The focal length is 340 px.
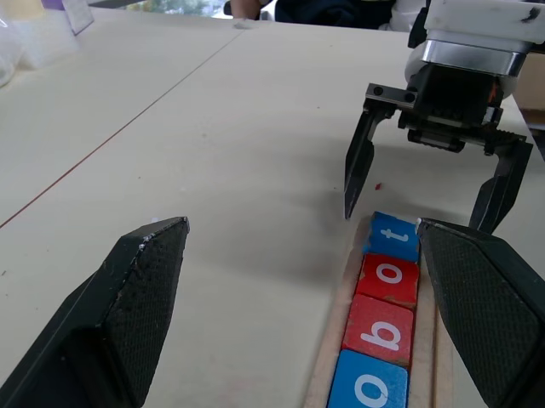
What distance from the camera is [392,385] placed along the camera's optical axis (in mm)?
144

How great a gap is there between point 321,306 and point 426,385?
2.30 inches

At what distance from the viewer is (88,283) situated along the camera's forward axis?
0.207 feet

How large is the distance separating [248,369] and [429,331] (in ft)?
0.30

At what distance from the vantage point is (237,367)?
154 mm

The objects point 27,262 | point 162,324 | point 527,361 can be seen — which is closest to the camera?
point 527,361

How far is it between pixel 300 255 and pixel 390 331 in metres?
0.07

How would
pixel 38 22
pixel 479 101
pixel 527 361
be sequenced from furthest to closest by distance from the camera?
pixel 38 22
pixel 479 101
pixel 527 361

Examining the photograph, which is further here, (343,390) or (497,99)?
(497,99)

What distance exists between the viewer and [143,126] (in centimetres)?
31.6

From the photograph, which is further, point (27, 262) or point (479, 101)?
point (27, 262)

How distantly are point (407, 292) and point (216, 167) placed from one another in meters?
0.17

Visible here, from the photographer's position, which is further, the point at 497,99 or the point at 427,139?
the point at 427,139

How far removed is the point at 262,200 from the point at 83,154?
163mm

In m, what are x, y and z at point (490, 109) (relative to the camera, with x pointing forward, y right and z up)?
(0.172, 0.114, 0.052)

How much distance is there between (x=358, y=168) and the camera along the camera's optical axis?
0.21m

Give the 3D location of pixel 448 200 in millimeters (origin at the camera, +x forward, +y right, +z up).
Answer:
(242, 129, 6)

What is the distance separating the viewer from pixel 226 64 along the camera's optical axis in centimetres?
43.6

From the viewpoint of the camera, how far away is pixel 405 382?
0.14 metres

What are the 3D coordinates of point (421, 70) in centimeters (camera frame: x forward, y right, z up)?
(18.2, 8.3, 7.6)

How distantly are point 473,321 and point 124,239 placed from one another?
0.258ft

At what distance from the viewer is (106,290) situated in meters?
0.06

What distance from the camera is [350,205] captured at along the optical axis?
0.21 meters
